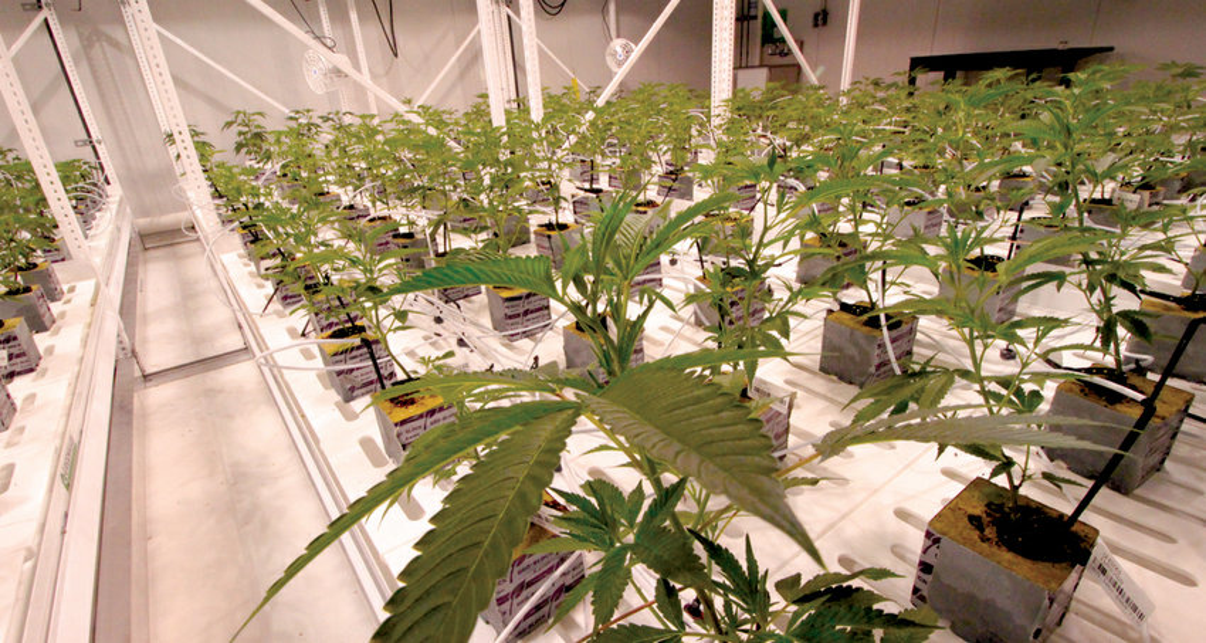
depth reading for the brown growing medium at column 1030, row 527: 45.4cm
the brown growing medium at column 1030, row 527 major axis length: 10.2cm
straight-line distance the brown growing medium at column 1030, row 527 to the white plant tag at column 1120, row 585: 5.9cm
